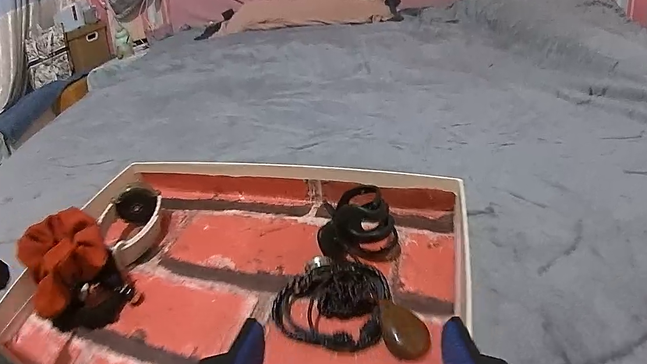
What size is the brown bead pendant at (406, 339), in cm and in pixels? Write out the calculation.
Real size ≈ 2.9 cm
Endpoints: (403, 307), (408, 359)
Size in the image = √((408 - 403)² + (359 - 307)²) = 52 px
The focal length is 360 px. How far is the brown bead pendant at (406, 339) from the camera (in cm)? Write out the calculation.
Depth = focal length × real size / size in the image = 360 × 2.9 / 52 = 20.1 cm
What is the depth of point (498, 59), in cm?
71.4
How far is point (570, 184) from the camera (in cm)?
32.0
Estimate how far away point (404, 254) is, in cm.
25.7
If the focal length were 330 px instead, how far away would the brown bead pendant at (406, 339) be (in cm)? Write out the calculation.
Depth = focal length × real size / size in the image = 330 × 2.9 / 52 = 18.4 cm
